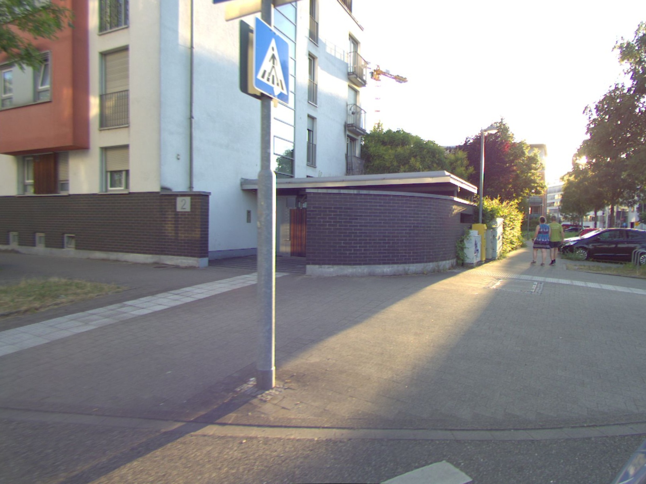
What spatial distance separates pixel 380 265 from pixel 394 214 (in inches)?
49.4

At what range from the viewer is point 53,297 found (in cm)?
690

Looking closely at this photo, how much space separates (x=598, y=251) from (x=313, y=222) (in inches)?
552

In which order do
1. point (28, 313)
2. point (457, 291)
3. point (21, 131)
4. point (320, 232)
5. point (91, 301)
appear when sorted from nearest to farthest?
point (28, 313)
point (91, 301)
point (457, 291)
point (320, 232)
point (21, 131)

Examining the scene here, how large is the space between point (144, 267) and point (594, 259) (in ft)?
54.2

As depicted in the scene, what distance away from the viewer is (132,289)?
25.3 ft

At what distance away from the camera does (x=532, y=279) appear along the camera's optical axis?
9.42 metres

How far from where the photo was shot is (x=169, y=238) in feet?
36.9

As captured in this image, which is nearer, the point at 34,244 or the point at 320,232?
the point at 320,232

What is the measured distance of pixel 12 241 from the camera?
1508 centimetres

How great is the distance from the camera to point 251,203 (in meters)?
14.9

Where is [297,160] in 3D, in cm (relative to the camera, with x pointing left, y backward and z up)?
(110, -1769, 347)

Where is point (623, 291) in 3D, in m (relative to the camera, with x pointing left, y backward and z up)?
(-6.59, -8.50, -1.03)

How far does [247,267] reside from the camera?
10760 millimetres

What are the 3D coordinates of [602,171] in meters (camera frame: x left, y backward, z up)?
(-15.74, -21.87, 3.84)

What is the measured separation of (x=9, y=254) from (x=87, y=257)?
349cm

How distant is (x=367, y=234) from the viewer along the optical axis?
31.0 ft

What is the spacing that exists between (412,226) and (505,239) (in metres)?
9.00

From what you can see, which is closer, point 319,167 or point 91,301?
point 91,301

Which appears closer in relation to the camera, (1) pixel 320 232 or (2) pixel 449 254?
(1) pixel 320 232

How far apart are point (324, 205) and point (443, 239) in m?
3.50

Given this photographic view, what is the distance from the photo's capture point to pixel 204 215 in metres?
13.0

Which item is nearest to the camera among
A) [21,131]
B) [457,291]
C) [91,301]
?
[91,301]
